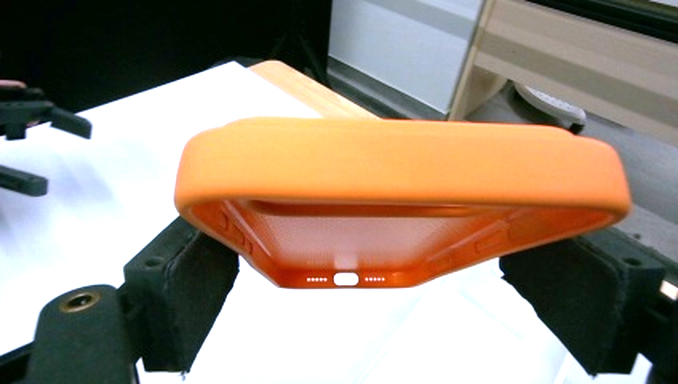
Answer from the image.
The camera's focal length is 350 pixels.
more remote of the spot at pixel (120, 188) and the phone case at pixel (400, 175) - the spot at pixel (120, 188)
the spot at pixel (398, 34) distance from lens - 156.0 cm
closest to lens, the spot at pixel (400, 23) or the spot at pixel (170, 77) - the spot at pixel (170, 77)
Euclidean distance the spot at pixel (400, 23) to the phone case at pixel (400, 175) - 167.3 cm
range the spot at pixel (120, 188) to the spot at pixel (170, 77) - 93.5 cm
